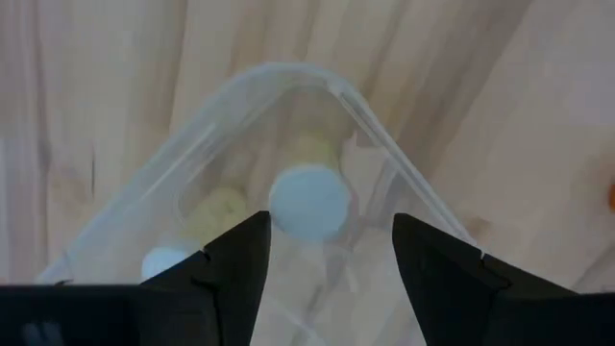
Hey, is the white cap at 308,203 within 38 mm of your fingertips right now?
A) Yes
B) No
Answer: A)
